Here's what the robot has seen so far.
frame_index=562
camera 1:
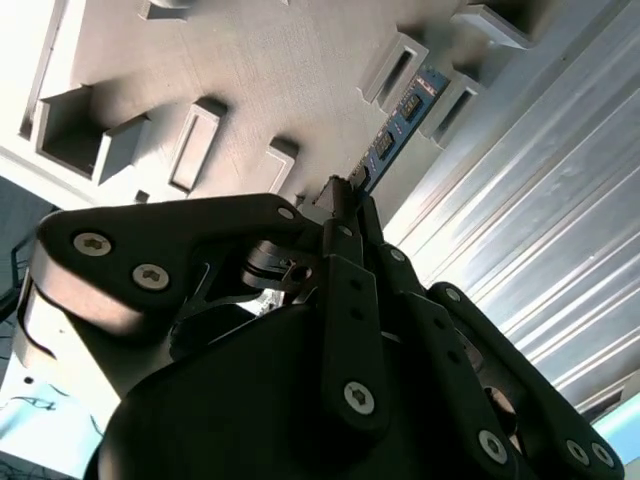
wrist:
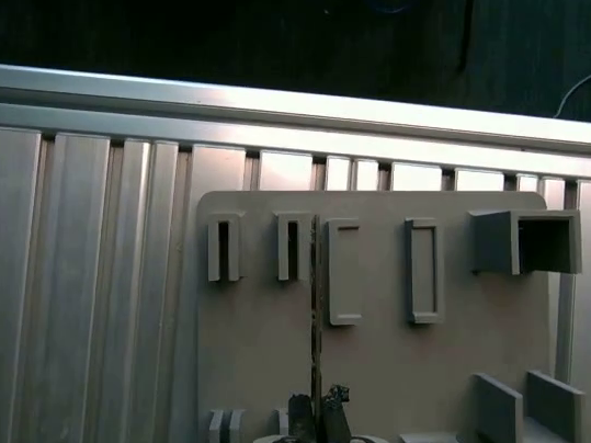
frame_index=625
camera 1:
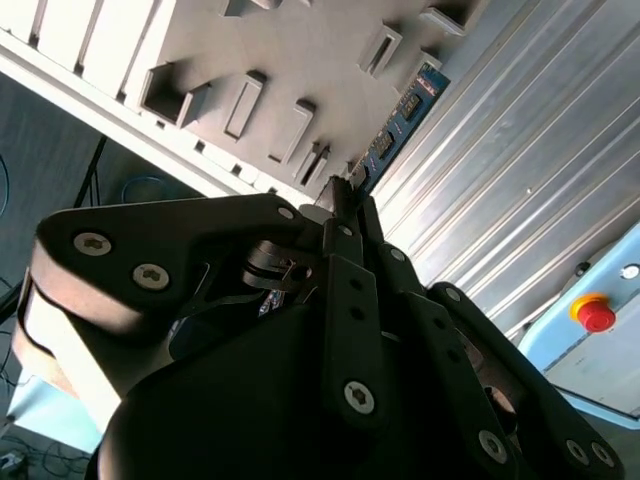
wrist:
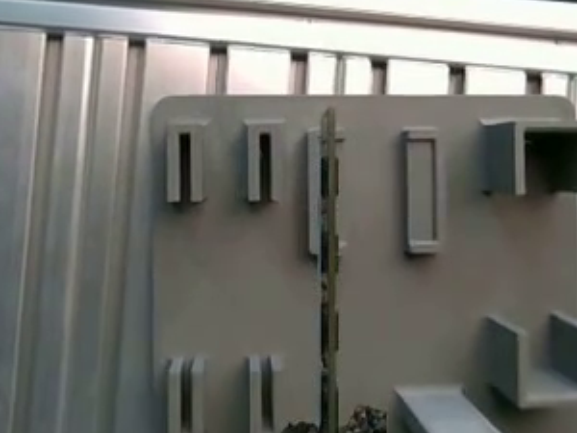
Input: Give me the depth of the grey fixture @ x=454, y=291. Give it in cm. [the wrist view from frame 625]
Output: ~37.8 cm
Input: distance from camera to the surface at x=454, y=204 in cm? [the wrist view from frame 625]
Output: ~37.5 cm
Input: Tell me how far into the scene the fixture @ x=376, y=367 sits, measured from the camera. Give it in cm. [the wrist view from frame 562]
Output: ~25.0 cm
